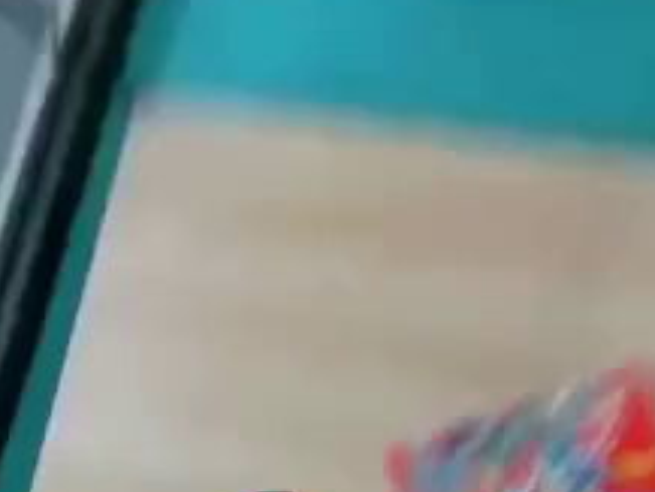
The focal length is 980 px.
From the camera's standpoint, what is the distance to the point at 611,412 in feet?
0.785

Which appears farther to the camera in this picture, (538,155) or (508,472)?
(538,155)

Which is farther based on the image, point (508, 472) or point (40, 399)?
point (40, 399)

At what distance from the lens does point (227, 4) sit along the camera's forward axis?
1.416 ft

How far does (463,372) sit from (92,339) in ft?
0.438

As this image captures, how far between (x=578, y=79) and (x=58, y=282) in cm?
21.8

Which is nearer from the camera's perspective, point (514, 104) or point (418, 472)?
point (418, 472)

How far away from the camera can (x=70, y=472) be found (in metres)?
0.346

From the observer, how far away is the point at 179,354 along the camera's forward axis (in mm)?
344

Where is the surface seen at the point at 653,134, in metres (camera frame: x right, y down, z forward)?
(0.117, -0.041, 0.345)

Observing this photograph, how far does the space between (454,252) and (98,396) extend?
13.2 cm

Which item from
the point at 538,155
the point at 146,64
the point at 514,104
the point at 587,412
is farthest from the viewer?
the point at 146,64

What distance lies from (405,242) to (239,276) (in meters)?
0.059

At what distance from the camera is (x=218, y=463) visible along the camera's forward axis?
32.6cm

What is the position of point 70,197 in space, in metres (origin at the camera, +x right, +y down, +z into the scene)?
(-0.099, -0.017, 0.424)

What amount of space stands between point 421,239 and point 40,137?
0.181 m

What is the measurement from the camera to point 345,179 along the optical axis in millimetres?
339

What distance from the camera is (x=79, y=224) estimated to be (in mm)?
422

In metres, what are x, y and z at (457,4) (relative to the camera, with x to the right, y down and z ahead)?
(0.052, -0.094, 0.392)

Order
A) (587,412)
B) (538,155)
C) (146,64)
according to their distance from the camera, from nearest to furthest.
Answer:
1. (587,412)
2. (538,155)
3. (146,64)

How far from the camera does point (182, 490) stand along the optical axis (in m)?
0.328

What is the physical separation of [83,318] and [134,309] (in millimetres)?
20

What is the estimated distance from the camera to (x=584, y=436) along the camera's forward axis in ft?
0.790
